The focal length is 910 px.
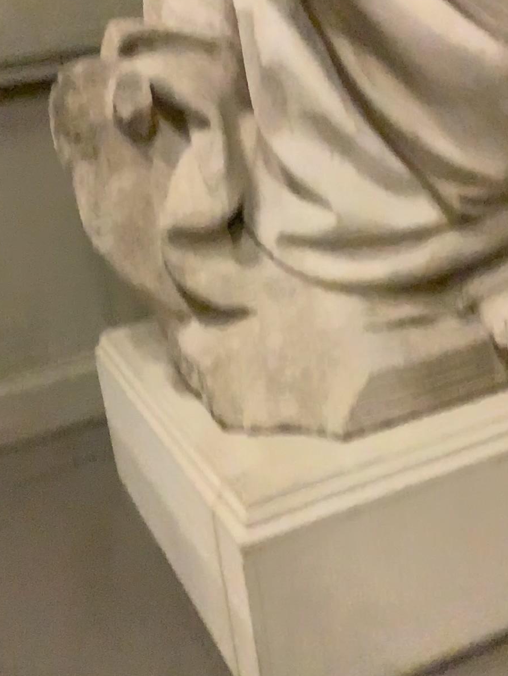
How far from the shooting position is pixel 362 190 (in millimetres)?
1851

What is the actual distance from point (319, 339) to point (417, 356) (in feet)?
0.68

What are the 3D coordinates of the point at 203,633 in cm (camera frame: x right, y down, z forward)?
(-11, 68, 215)

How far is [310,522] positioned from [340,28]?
94cm

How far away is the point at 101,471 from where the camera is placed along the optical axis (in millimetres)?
2811

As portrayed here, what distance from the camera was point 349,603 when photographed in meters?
1.80

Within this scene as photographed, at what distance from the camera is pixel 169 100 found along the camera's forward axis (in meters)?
2.04

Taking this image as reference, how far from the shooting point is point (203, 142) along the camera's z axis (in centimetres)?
197

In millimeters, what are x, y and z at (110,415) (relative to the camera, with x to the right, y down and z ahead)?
(-405, 219, 2587)

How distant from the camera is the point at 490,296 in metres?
1.89

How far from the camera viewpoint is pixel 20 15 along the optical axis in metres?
3.13

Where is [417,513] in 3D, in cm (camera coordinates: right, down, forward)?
(33, 35, 182)

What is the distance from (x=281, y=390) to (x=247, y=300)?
213 mm

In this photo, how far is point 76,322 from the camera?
3.21 metres

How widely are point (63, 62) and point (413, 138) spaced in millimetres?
1738

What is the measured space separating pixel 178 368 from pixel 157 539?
1.81 ft

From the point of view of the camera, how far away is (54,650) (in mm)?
2173

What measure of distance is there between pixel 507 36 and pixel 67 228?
6.22 feet
